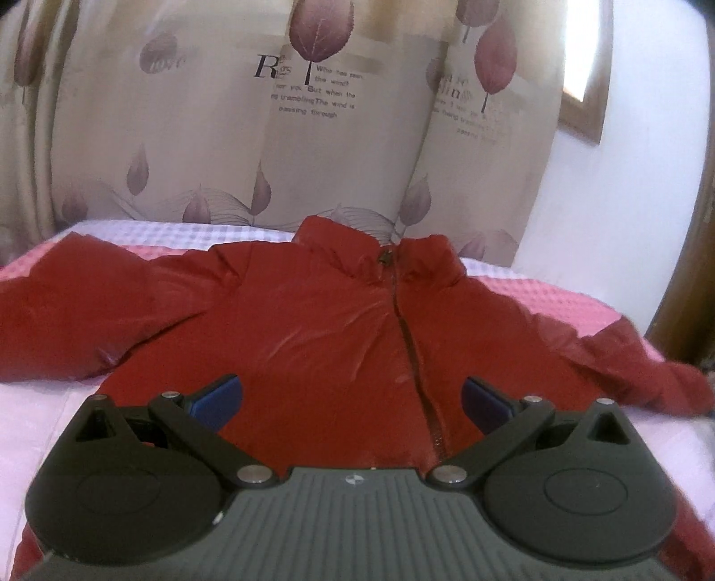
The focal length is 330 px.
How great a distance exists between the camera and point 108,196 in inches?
19.17

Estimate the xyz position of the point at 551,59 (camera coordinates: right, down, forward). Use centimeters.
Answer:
(34.2, -41.5, 38.7)

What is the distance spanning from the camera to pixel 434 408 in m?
0.23

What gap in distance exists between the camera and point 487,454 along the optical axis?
0.07 metres

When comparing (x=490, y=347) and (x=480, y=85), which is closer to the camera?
(x=490, y=347)

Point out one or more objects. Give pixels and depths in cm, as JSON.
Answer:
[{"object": "lilac checked sheet", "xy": [187, 230], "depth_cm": 50.3}, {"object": "beige curtain", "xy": [201, 133], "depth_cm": 45.9}, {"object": "red jacket", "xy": [312, 335], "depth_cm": 28.1}]

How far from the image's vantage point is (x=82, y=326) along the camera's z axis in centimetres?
20.6

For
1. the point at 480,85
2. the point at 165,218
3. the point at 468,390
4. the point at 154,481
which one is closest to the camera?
the point at 154,481

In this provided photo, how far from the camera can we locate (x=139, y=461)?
5.5 cm

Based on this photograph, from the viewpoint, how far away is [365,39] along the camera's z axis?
0.37 metres

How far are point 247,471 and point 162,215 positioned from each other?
59.6cm

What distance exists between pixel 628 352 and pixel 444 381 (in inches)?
11.45

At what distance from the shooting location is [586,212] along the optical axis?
21.70 inches

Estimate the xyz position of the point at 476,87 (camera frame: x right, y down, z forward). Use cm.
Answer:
(18.3, -31.6, 40.0)

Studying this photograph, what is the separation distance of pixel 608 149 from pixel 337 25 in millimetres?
572

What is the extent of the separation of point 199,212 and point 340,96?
1.007 feet

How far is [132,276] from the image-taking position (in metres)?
0.26

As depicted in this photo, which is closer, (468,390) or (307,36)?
(468,390)
